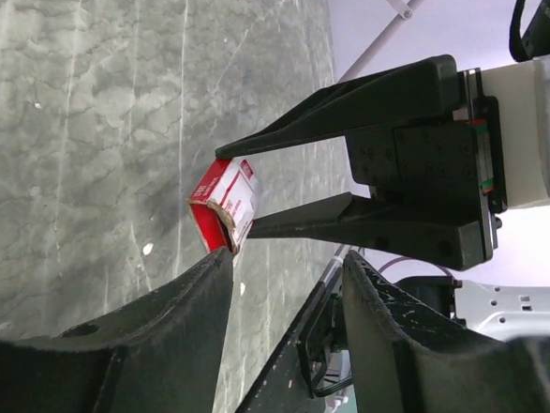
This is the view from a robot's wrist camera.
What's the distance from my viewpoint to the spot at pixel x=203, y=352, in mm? Approximately 109 mm.
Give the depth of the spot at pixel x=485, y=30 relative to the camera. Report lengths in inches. Approximately 23.1 in.
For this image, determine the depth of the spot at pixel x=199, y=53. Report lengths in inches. Approximately 10.4 in.
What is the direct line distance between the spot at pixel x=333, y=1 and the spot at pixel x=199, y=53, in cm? Approximately 47.7 cm.
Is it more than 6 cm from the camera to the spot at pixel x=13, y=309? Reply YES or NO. YES.
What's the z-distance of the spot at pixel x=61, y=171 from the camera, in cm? Approximately 16.4 cm.
